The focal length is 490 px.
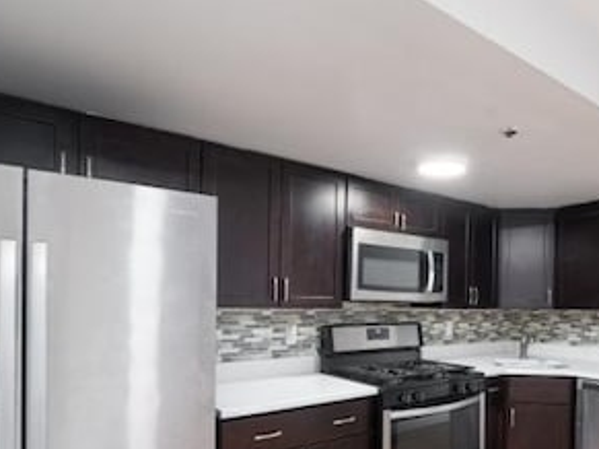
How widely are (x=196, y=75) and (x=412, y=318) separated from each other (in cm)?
219

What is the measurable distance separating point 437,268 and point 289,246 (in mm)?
1070

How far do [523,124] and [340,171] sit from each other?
111 cm

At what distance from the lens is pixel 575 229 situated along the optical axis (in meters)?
3.25

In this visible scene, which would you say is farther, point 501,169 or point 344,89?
point 501,169

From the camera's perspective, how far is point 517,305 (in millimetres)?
3353

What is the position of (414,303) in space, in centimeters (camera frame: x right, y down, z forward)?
(75, 51, 300)

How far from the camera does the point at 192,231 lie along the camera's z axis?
181 cm

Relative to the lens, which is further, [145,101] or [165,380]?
[145,101]

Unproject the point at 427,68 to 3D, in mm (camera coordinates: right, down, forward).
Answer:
(433, -492, 1631)

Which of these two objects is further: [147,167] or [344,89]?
[147,167]

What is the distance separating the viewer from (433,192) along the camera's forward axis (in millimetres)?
3222

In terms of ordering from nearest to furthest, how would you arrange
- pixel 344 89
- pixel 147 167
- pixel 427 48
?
pixel 427 48, pixel 344 89, pixel 147 167

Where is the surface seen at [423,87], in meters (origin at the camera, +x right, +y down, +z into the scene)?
(0.46, -0.47, 1.77)

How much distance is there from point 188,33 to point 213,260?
71 centimetres

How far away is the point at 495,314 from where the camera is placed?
3780 mm

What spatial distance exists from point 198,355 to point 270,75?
0.99 metres

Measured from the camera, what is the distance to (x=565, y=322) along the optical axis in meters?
3.54

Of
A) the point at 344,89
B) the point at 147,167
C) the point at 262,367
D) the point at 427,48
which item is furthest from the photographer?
the point at 262,367

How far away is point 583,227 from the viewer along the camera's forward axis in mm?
3201

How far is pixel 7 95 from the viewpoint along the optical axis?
2120mm

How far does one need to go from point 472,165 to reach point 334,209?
80 cm

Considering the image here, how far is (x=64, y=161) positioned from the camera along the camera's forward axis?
215 cm
